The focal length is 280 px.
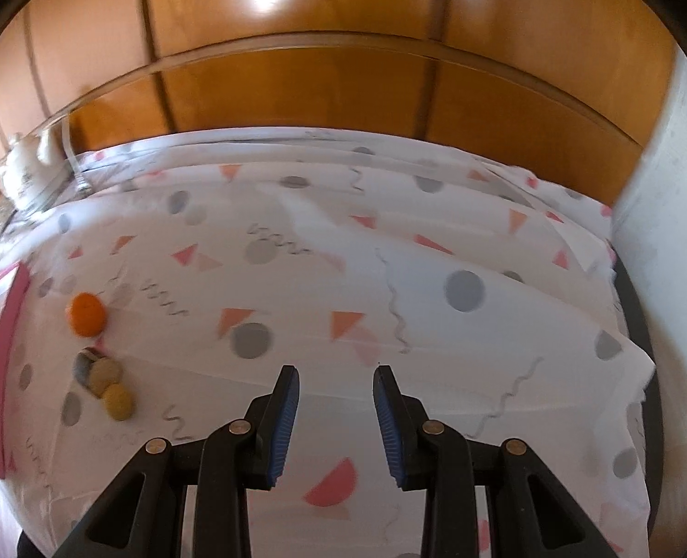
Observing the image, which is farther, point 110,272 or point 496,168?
point 496,168

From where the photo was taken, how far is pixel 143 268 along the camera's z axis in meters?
0.230

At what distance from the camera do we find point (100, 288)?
0.211 m

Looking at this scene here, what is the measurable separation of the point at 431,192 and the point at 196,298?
23.5 centimetres

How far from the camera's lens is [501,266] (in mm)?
243

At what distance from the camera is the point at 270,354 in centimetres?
18.7

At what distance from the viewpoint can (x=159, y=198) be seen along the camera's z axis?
0.911 ft

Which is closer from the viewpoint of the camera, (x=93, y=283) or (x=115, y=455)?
(x=115, y=455)

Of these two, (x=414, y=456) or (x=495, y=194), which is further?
(x=495, y=194)

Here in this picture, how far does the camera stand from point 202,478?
5.0cm

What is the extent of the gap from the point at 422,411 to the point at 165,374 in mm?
183

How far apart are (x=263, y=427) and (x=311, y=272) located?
167 millimetres

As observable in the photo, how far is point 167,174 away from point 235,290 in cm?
18.9

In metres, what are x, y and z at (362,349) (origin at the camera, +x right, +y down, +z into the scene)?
(0.013, 0.049, 0.193)

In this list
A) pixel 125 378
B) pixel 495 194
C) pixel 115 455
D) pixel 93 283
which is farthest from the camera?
pixel 495 194

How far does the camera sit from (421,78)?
273 mm

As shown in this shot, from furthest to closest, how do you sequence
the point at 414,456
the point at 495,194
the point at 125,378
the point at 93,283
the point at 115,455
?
1. the point at 495,194
2. the point at 93,283
3. the point at 125,378
4. the point at 115,455
5. the point at 414,456

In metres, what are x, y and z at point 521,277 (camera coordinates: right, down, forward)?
(0.174, -0.004, 0.238)

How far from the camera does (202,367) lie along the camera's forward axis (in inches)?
6.98

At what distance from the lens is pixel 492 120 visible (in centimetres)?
29.2

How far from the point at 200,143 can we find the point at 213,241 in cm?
20.6

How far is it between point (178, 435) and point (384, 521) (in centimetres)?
14.5

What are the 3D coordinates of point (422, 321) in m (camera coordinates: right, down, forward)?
(0.060, 0.032, 0.206)
